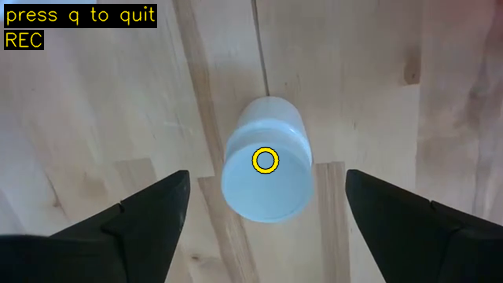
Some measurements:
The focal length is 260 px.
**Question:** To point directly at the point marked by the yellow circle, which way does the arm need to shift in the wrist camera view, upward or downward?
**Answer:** up

